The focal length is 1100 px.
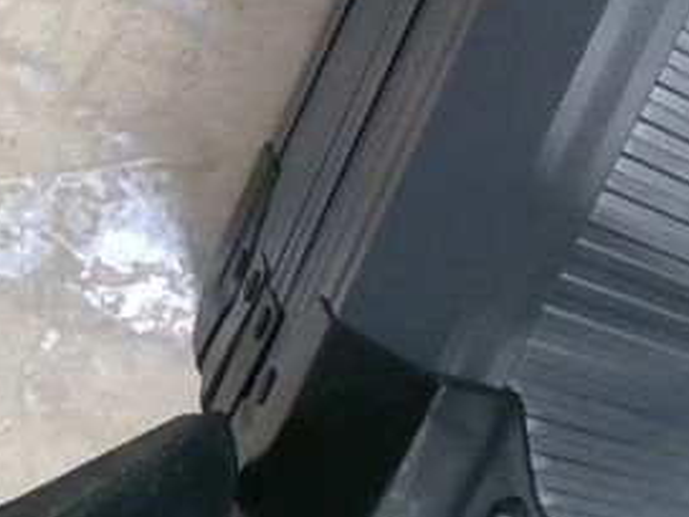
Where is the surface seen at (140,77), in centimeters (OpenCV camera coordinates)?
(-3.7, -3.5, 22.4)

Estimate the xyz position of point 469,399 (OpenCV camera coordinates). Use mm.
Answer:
(16, 18, 139)

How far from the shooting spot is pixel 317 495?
0.14 m

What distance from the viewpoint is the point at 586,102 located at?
0.424ft

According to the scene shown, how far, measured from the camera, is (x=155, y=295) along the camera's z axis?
0.790 feet

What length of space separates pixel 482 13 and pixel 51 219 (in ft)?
0.41

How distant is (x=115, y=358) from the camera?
0.803ft

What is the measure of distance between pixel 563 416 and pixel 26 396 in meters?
0.14

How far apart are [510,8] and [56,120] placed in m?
0.12

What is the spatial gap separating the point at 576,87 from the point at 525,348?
34mm

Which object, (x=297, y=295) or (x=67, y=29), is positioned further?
(x=67, y=29)

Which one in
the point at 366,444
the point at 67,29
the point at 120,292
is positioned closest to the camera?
the point at 366,444

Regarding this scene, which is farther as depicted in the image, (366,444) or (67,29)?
(67,29)

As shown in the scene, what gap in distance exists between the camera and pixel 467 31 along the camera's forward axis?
13.0 cm

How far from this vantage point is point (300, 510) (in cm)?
14.7

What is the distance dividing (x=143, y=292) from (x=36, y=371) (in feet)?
0.09

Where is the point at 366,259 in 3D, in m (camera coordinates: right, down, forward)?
(0.003, 0.000, 0.138)

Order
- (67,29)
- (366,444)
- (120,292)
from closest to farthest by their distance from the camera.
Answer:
(366,444) < (67,29) < (120,292)

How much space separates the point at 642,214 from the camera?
13.8cm

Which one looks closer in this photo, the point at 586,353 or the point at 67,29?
the point at 586,353

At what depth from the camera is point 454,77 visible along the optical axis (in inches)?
5.16

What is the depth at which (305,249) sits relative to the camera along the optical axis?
0.543 feet

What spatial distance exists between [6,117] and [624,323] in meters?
0.13
